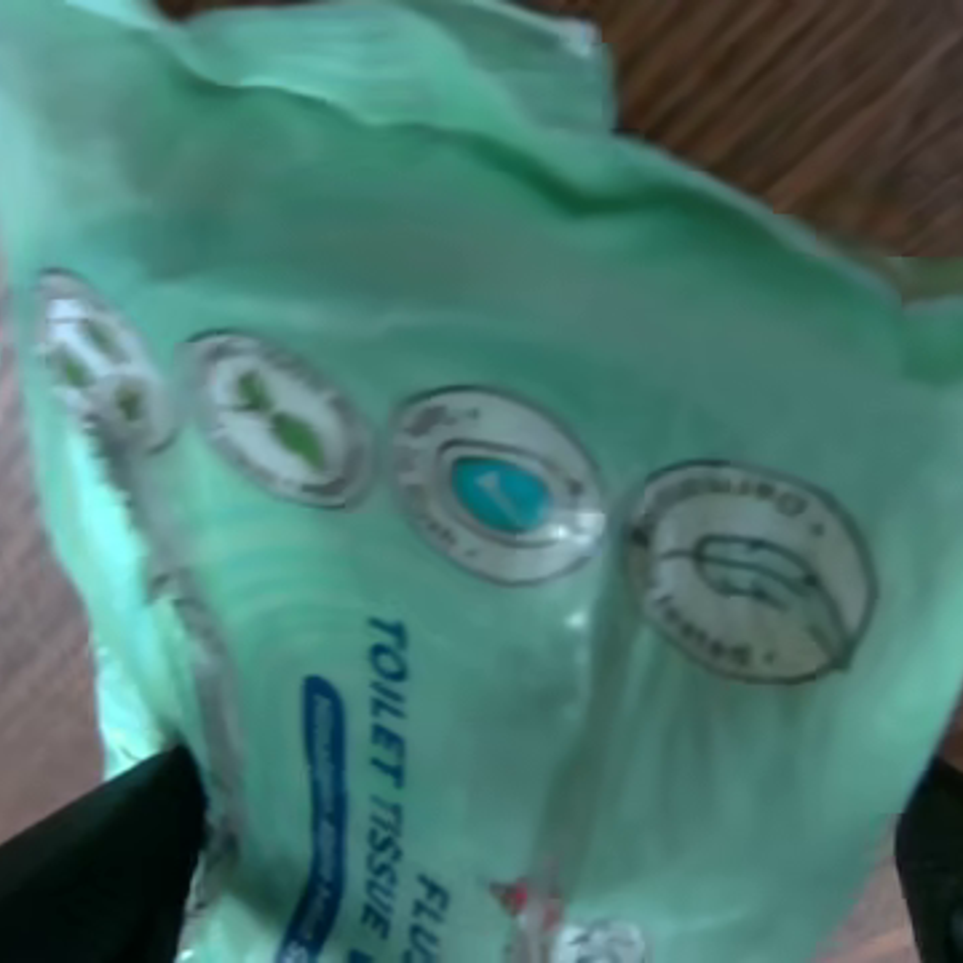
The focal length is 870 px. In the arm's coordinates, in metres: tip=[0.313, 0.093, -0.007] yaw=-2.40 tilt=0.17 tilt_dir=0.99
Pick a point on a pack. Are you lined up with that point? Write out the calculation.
Pack: at (504, 482)
Spot straight below the gripper: (549, 796)
Offset right in the image ≈ -0.003 m
Offset up in the image ≈ 0.042 m
Image right, in the arm's axes = (cos(yaw), sin(yaw)) = (cos(-2.40), sin(-2.40)) = (-0.737, -0.675)
Image up, in the arm's axes = (-sin(yaw), cos(yaw)) = (0.675, -0.737)
Move = offset right × image right + offset up × image up = -0.003 × (-0.737, -0.675) + 0.042 × (0.675, -0.737) = (0.031, -0.029) m
New position = tip + move = (0.313, 0.093) + (0.031, -0.029) = (0.344, 0.064) m
Length of the move = √(0.031² + (-0.029)²) = 0.042 m
Lined up (within 0.02 m)? 0.042 ≥ 0.02, so no
